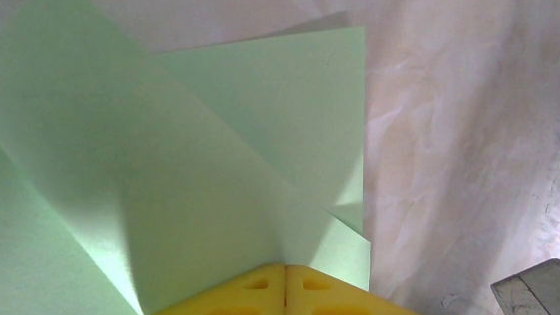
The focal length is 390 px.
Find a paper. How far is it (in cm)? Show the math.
Location: (163, 193)
Endpoints: (97, 264), (215, 113)
Apparent span = sqrt((215 - 97)^2 + (264 - 113)^2) = 192 px
Physical span ≈ 3.3 cm
Distance from the camera = focal length * physical span / apparent span = 390 * 3.3 / 192 = 6.7 cm
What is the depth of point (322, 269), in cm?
10.4
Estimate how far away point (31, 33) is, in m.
0.052
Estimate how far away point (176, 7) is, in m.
0.064
